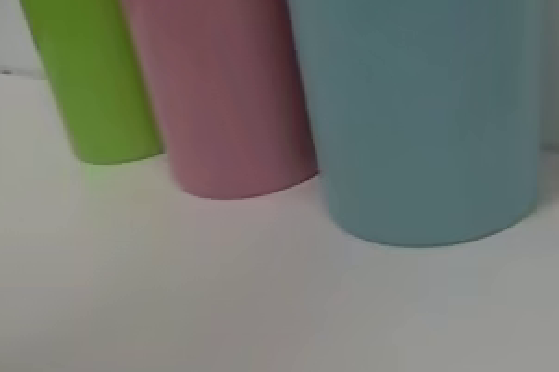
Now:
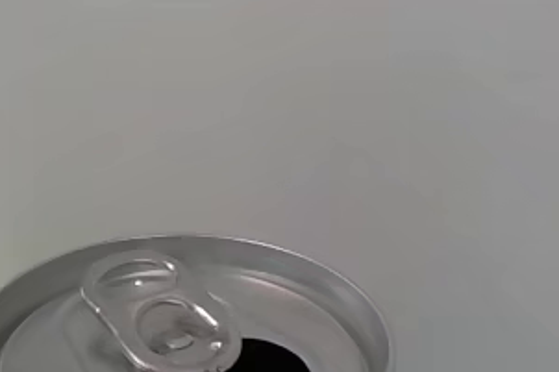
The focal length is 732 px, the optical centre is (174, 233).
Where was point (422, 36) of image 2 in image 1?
out of view
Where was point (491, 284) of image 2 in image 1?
out of view
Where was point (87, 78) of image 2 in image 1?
out of view
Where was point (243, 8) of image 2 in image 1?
out of view
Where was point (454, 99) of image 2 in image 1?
out of view
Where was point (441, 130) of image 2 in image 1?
out of view
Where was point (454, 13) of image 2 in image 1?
out of view
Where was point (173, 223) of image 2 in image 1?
out of view
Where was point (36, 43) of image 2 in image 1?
out of view
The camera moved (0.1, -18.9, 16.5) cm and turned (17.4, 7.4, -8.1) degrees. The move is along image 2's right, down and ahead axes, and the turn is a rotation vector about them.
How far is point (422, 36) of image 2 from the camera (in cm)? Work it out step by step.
Same point in image 1: out of view, so can't triangulate
Depth ≈ 36.2 cm
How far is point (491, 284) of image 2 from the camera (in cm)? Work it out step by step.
Same point in image 1: out of view, so can't triangulate
Depth ≈ 36.3 cm
